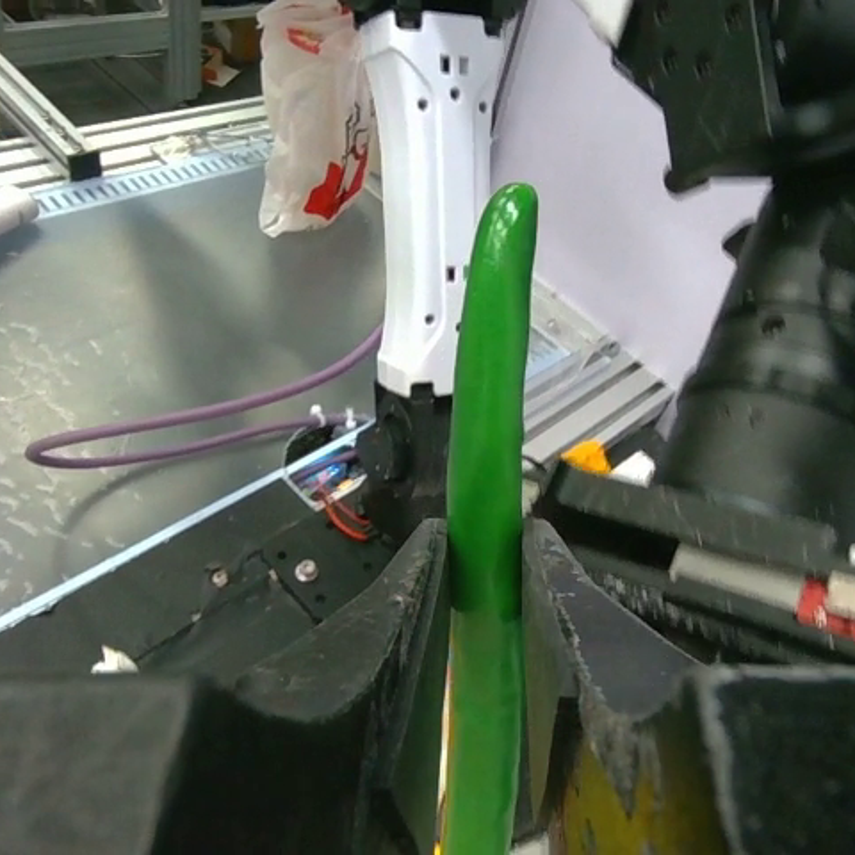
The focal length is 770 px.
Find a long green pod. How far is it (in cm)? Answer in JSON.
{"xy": [492, 394], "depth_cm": 12.8}
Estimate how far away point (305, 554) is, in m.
0.512
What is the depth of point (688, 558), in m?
0.171
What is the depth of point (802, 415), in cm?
18.2
